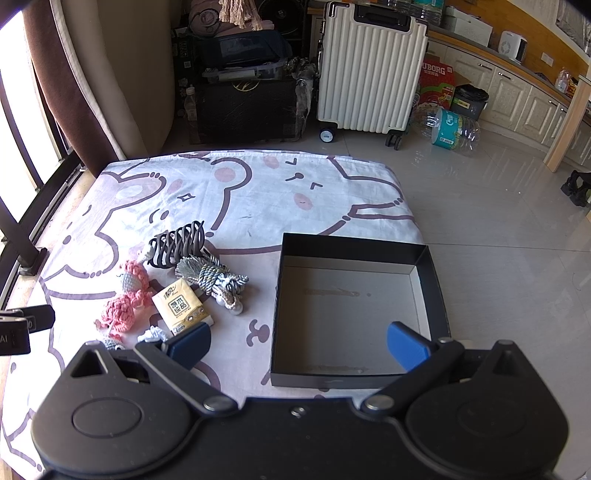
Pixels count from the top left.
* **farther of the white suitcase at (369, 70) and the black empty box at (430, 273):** the white suitcase
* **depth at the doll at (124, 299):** 30.2 centimetres
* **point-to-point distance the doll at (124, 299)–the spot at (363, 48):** 92.6 centimetres
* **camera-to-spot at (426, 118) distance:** 100.5 centimetres
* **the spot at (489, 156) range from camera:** 107.0 centimetres
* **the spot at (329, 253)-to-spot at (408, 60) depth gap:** 33.0 centimetres
